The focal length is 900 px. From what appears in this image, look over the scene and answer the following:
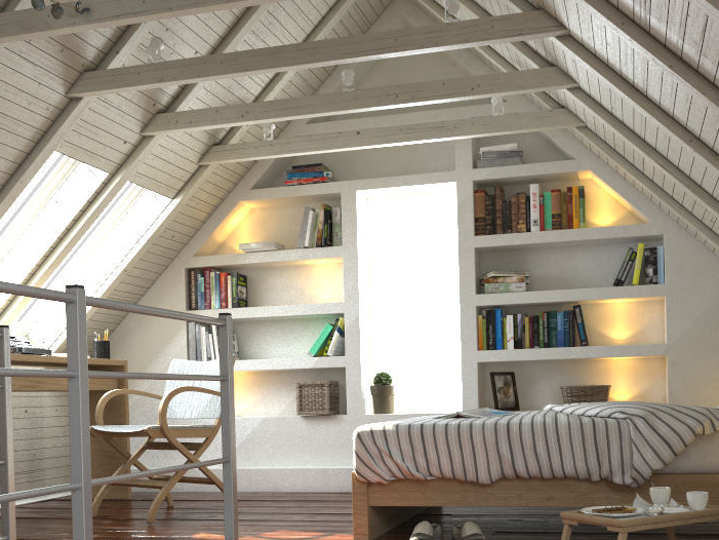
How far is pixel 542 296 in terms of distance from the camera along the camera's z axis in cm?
506

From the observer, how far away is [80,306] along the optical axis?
2.05 metres

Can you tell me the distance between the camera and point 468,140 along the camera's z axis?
5.30 metres

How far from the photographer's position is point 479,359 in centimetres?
511

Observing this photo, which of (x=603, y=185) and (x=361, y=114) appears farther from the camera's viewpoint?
(x=361, y=114)

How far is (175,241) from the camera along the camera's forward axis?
18.4ft

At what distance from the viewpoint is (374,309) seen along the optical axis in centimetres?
554

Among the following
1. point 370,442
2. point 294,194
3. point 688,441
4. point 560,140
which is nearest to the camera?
point 688,441

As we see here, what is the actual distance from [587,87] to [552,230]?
1.27 meters

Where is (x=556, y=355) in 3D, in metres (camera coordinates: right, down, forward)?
(1.10, 0.47, 4.99)

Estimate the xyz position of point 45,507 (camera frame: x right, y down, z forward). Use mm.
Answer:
(-1706, 1284, 4826)

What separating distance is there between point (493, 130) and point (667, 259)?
3.88 ft

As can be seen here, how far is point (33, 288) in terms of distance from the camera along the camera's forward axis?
1.91 meters

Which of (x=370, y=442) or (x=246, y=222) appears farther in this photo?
(x=246, y=222)

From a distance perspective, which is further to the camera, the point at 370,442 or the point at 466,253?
the point at 466,253

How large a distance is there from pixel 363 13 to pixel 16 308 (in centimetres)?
252

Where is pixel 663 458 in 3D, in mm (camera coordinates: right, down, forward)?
(1016, 623, 2929)

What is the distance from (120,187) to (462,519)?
2.40m

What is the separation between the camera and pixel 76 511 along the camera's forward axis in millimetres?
1987

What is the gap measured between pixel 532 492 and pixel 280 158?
10.2 ft

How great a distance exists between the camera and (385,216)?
18.7 feet

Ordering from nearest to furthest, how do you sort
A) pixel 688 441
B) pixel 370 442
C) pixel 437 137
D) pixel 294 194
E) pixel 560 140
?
pixel 688 441 < pixel 370 442 < pixel 437 137 < pixel 560 140 < pixel 294 194

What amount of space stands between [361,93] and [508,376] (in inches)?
71.1
